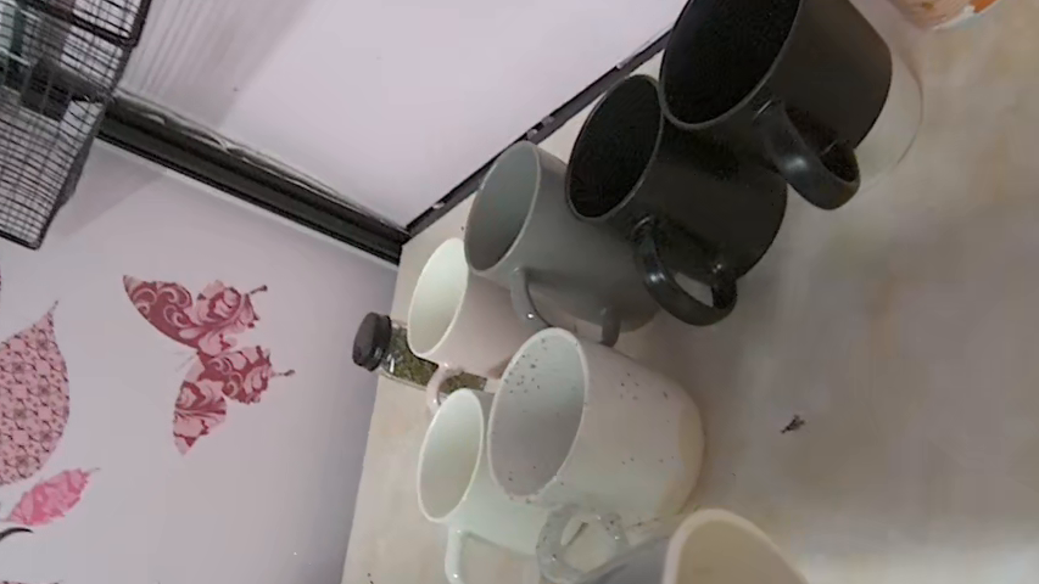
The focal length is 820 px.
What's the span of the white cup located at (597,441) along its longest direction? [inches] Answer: 4.7 in
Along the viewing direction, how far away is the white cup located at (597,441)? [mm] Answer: 400 mm
